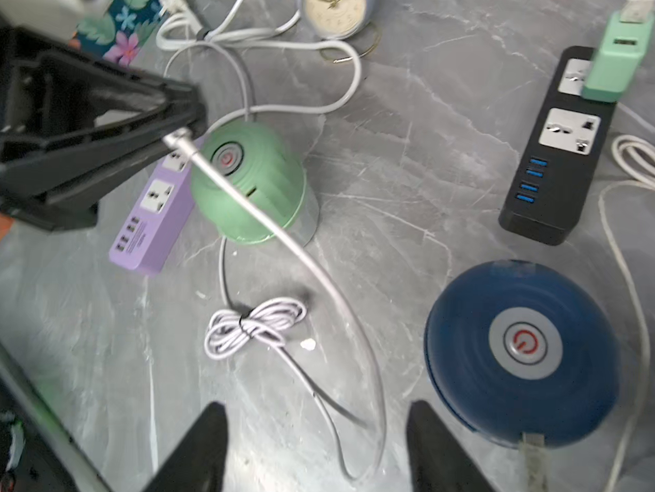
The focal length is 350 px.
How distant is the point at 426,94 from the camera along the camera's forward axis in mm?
360

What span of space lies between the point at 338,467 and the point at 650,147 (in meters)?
0.337

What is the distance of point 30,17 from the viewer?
0.156m

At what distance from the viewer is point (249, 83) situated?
0.440 m

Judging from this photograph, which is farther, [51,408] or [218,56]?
[218,56]

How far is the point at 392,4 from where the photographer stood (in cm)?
41.4

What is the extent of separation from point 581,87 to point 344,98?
208 mm

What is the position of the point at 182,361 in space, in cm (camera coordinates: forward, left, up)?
(34.0, 14.3, -10.5)

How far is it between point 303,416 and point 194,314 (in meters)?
0.146

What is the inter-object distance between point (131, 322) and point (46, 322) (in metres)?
0.132

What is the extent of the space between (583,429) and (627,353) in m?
0.131

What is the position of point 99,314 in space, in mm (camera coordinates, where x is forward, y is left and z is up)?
(386, 261, -72)

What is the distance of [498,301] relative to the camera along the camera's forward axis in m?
0.178

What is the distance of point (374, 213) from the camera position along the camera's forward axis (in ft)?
1.097

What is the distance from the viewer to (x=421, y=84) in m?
0.366

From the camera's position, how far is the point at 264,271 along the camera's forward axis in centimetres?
34.6

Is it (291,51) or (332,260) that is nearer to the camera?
(332,260)

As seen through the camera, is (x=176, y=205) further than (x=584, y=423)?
Yes

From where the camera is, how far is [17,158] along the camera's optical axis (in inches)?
5.09

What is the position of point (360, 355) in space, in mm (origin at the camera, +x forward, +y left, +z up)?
(298, -27, -84)

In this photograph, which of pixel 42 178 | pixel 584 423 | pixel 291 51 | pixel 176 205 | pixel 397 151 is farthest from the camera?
pixel 291 51

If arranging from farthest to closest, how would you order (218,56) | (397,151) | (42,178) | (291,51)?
(218,56) → (291,51) → (397,151) → (42,178)

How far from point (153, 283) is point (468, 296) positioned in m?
0.331
